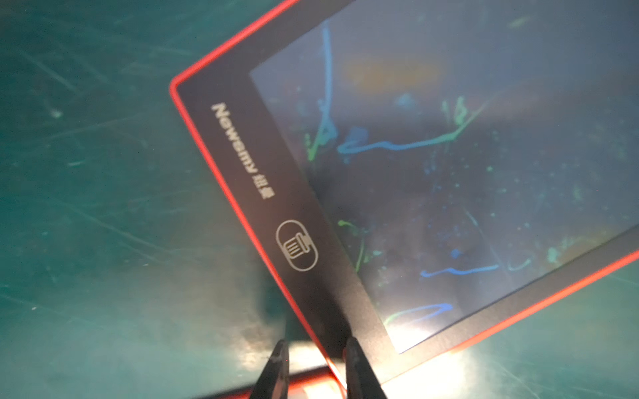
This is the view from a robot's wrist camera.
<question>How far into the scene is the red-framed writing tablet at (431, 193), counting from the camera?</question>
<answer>8.7 centimetres</answer>
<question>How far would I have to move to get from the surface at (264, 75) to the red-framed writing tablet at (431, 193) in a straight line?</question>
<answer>7.6 centimetres</answer>
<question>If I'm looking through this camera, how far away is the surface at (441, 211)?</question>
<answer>8.8 centimetres</answer>
